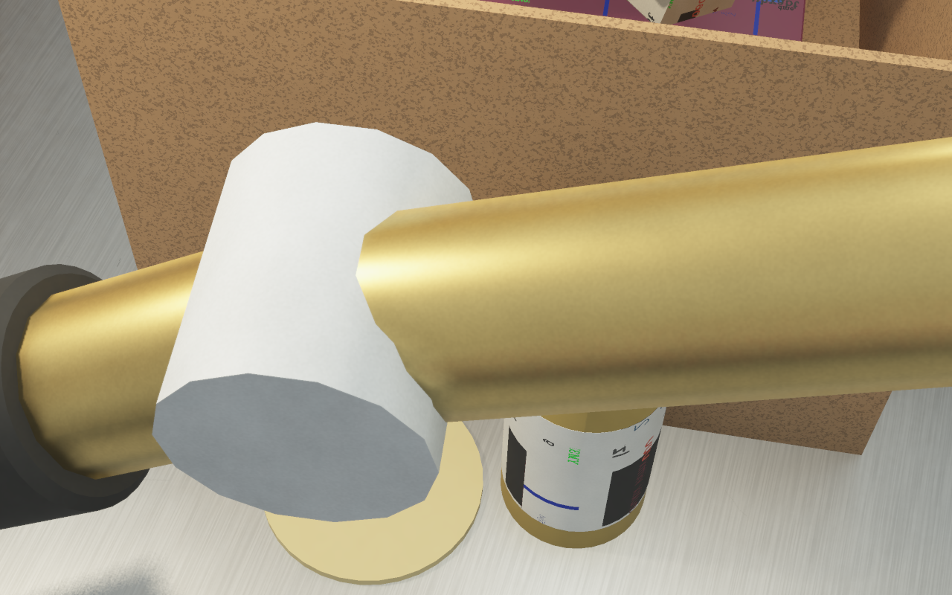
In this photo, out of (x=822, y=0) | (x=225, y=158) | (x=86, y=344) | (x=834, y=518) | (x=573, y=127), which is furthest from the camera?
(x=822, y=0)

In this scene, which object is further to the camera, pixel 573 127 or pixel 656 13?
pixel 656 13

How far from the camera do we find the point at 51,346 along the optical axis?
12.79 inches

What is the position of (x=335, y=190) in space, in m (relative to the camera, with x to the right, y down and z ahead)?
(-0.029, -0.022, 0.301)

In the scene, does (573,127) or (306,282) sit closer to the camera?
(306,282)

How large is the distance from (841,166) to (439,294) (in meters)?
0.080

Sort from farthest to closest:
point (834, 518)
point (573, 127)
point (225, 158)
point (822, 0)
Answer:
point (822, 0) > point (834, 518) > point (225, 158) > point (573, 127)

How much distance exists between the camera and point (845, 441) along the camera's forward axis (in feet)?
1.935

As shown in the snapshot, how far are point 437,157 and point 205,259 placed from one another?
19.0 cm

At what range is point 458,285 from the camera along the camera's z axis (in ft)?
0.921

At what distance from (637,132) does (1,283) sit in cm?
21.0

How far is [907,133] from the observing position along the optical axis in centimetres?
44.3

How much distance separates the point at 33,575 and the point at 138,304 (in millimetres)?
283

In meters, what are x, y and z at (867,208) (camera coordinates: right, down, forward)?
(0.069, -0.016, 0.253)

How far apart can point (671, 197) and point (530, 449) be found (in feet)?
0.859

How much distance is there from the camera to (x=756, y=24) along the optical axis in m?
0.652

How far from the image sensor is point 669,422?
0.600 metres

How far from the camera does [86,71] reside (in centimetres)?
48.2

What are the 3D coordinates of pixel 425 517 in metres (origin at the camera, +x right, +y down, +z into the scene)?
(-0.020, 0.087, 0.572)

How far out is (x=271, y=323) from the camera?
0.281 m

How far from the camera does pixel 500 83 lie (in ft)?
1.491

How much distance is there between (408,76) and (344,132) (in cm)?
15.2

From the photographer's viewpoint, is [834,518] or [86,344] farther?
[834,518]
